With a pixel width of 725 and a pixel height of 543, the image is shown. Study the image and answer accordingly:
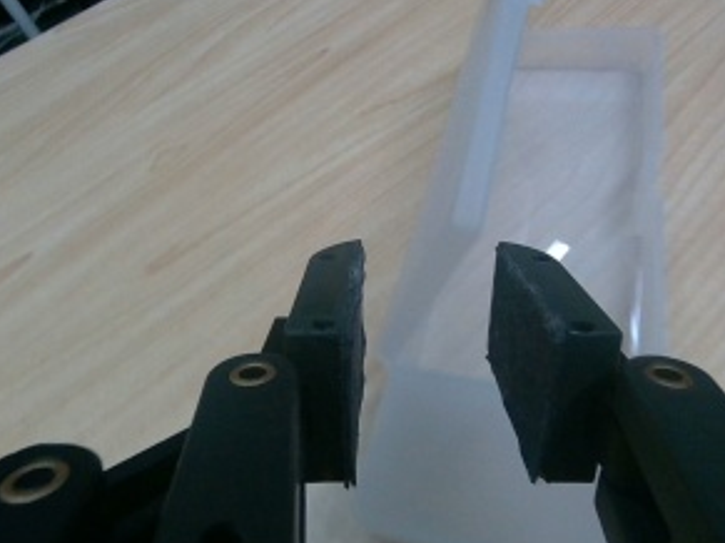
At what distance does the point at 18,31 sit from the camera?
1451mm

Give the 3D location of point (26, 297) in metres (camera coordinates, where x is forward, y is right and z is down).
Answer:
(0.226, -0.139, 0.011)

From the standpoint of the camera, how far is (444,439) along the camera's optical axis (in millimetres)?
160

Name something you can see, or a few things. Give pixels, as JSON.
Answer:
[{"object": "clear box", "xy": [549, 207]}]

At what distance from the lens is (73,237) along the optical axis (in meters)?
0.24

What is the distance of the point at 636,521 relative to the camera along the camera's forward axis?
0.07 metres

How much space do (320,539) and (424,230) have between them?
11.0cm

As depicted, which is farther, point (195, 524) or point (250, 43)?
point (250, 43)

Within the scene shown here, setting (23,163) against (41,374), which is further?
(23,163)

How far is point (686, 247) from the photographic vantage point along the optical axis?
179 mm

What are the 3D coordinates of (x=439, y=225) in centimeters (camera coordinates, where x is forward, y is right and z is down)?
(20.2, 2.9, -1.7)

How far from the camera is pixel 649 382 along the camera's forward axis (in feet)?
0.23

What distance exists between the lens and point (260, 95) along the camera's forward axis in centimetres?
27.3

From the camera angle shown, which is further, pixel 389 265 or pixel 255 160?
pixel 255 160

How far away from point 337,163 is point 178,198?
0.239ft

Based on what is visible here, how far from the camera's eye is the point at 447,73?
255mm

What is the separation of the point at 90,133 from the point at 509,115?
0.21 metres

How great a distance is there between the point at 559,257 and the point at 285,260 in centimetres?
10.1
